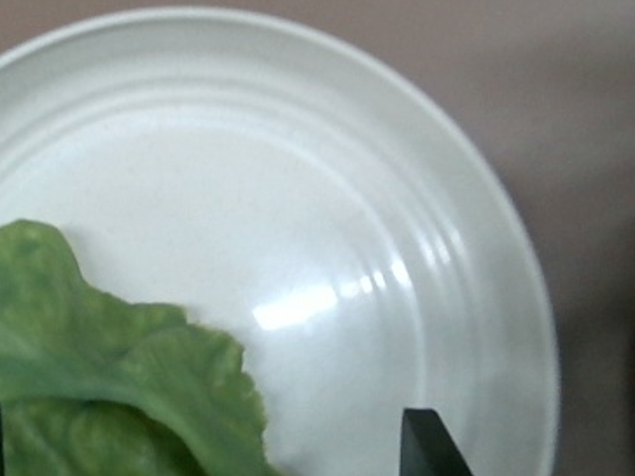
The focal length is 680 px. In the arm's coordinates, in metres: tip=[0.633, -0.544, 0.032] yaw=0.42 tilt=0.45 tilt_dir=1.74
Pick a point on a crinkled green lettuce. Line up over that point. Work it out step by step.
Crinkled green lettuce: pixel (132, 405)
Going straight down, the gripper lands at: (202, 440)
Offset right in the picture ≈ -0.017 m
Offset up in the picture ≈ 0.009 m
Picture right, in the arm's axes = (cos(yaw), sin(yaw)) = (cos(0.42), sin(0.42)) = (0.913, 0.408)
Picture up, in the arm's axes = (-sin(yaw), cos(yaw)) = (-0.408, 0.913)
Move = offset right * picture right + offset up * picture up = -0.017 * (0.913, 0.408) + 0.009 * (-0.408, 0.913) = (-0.019, 0.001) m
Target = tip + move = (0.633, -0.544) + (-0.019, 0.001) = (0.614, -0.543) m
Distance to move = sqrt((-0.019)^2 + 0.001^2) = 0.019 m
Lined up before moving (within 0.02 m)? 0.019 < 0.02, so yes
